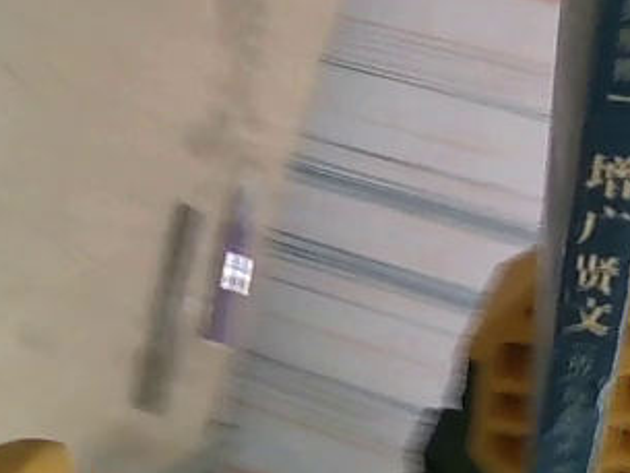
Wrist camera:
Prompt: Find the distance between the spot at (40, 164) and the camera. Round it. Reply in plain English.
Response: It's 0.35 m away.

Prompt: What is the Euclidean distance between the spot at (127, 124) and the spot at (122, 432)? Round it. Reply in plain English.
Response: 0.22 m

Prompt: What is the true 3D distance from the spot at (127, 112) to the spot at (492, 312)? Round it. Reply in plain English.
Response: roughly 0.28 m

